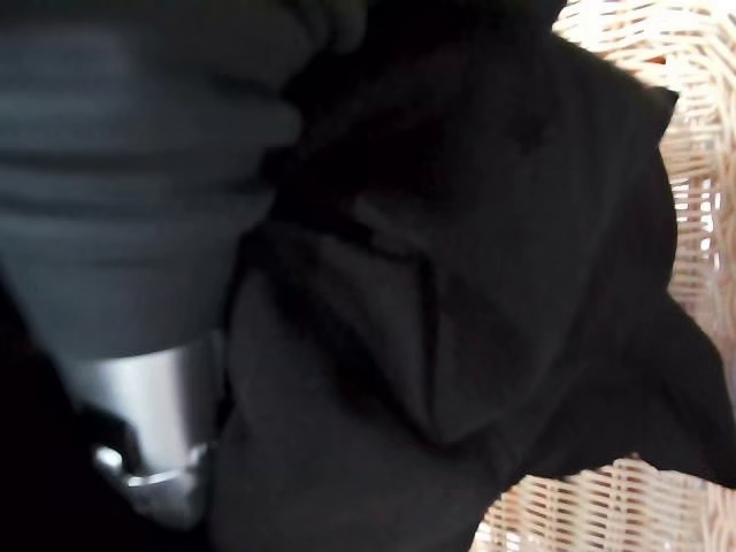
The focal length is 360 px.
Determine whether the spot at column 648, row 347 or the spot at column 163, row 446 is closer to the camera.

The spot at column 163, row 446.

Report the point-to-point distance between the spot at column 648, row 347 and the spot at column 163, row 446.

19 cm.

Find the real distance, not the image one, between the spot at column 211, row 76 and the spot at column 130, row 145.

2 cm.

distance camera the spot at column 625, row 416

17 cm.

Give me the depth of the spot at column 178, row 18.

6 cm.

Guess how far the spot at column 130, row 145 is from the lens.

7 cm.

